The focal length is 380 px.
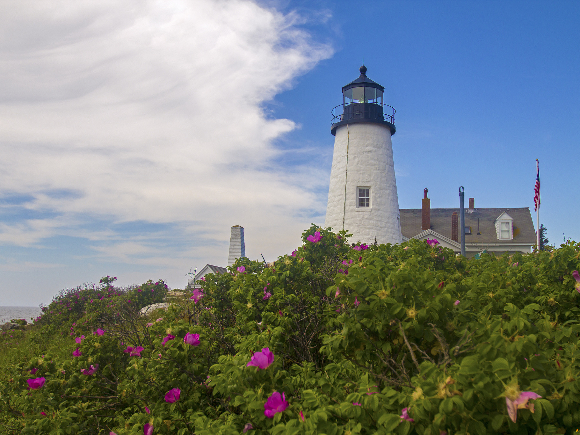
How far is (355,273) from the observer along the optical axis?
259 centimetres

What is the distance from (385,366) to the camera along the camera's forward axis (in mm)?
2832

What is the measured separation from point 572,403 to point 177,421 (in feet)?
9.51

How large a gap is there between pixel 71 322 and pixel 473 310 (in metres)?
15.2

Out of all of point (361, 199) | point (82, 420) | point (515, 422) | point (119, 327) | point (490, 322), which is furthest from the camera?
point (361, 199)

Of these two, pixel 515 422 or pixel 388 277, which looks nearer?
pixel 515 422

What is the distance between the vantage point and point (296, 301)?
14.4ft

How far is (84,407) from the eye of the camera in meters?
3.89

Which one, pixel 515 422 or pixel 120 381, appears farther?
pixel 120 381

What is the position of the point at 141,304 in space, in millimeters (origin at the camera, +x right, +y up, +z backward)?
(-5588, -3258, -14287)

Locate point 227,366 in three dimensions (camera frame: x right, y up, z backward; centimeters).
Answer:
(-47, -112, -283)

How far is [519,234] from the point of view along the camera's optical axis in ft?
94.9

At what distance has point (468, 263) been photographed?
5.85 meters

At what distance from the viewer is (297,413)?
2367 millimetres

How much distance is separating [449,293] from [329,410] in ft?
4.08

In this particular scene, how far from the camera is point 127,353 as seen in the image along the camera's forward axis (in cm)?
459

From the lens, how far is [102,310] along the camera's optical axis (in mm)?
13093

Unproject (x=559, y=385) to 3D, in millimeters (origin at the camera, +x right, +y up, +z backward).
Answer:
(1495, -932, -2064)

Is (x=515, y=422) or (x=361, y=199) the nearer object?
(x=515, y=422)

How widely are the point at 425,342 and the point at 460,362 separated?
1.65 feet

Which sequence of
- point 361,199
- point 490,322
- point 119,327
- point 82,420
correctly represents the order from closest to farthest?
1. point 490,322
2. point 82,420
3. point 119,327
4. point 361,199

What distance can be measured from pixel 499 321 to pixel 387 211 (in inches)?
577

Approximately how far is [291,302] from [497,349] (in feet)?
8.97
